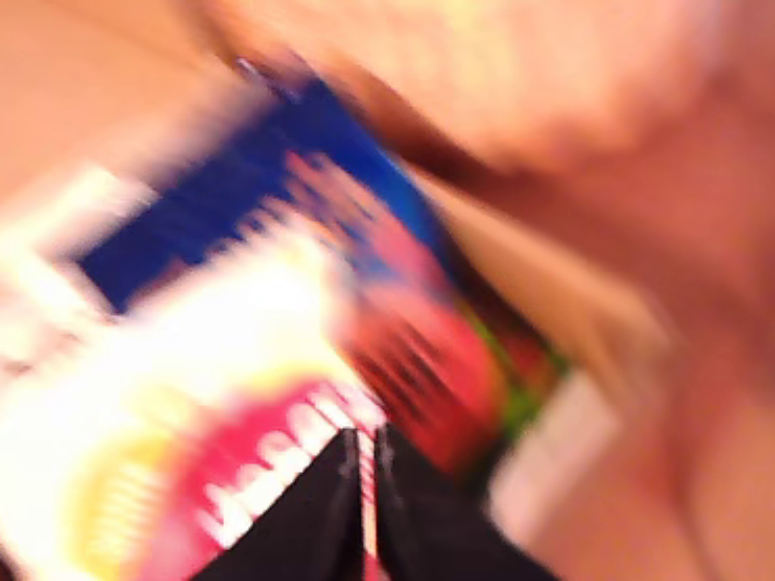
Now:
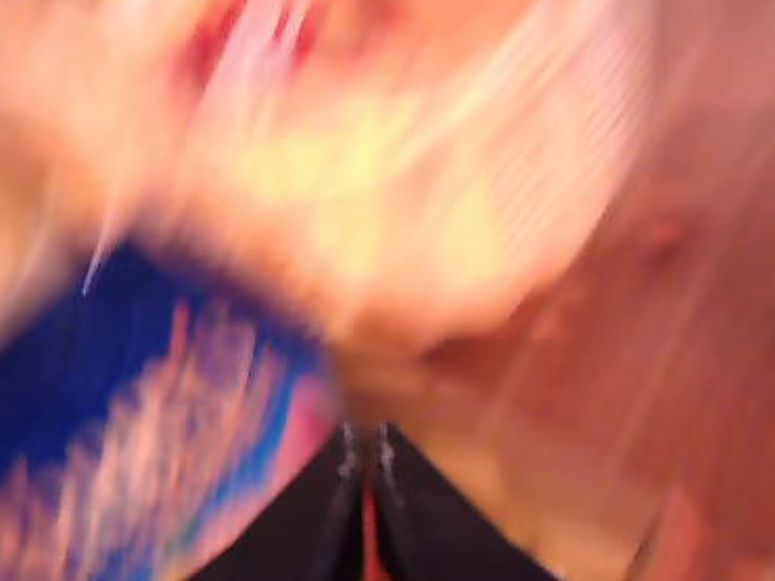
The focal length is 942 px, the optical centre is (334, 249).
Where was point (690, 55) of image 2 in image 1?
out of view
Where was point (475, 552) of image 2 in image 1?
on the gripper
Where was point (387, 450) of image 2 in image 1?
on the gripper
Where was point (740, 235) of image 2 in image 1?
out of view
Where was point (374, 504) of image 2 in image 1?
on the gripper
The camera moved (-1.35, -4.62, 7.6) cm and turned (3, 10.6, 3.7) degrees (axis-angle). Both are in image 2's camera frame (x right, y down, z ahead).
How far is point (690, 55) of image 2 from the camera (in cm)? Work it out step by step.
Same point in image 1: out of view, so can't triangulate
Depth ≈ 41.7 cm
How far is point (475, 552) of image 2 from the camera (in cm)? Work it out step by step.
Same point in image 1: it moves with the camera, so can't triangulate
Depth ≈ 9.4 cm
